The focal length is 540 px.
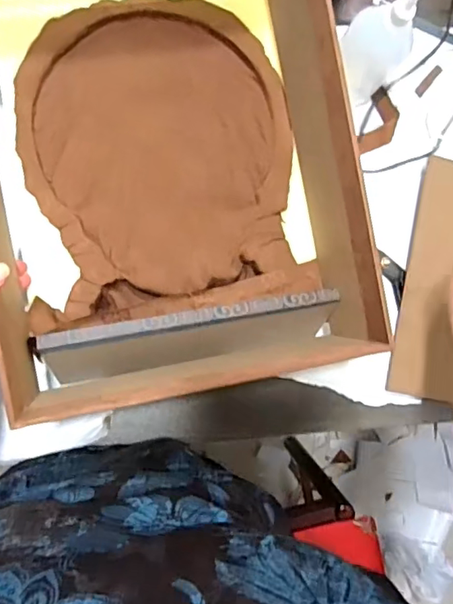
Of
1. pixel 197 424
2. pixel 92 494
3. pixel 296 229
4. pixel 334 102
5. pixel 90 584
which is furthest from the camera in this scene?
pixel 197 424

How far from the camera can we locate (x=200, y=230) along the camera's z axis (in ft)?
2.069

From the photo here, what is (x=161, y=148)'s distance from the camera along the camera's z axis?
62.3 cm

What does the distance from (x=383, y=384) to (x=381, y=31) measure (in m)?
0.428

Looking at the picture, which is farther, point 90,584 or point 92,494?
point 92,494

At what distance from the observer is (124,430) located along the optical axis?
663 millimetres

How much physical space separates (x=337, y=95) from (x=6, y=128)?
13.88 inches

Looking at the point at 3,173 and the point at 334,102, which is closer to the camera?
the point at 334,102

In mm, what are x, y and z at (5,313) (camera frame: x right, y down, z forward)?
(-199, 10, 480)

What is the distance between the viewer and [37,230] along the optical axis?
0.572 metres

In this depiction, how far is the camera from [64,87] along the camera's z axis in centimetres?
59.9

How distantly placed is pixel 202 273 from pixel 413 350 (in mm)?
296

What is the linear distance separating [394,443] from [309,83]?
1144 millimetres

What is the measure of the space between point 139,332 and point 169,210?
0.532 ft

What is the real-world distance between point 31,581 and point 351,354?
0.341 meters

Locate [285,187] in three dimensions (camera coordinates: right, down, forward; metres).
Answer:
(0.068, -0.135, 0.624)

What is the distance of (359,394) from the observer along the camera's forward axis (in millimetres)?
708

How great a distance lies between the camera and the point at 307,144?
1.936 ft

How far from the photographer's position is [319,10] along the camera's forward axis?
1.596 ft

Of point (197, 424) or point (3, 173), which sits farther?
point (197, 424)

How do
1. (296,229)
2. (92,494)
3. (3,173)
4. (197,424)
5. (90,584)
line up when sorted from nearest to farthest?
(90,584), (92,494), (3,173), (296,229), (197,424)

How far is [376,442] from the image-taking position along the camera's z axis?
1454 millimetres

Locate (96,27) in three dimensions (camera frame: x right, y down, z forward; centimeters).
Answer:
(-15.1, -31.8, 60.5)
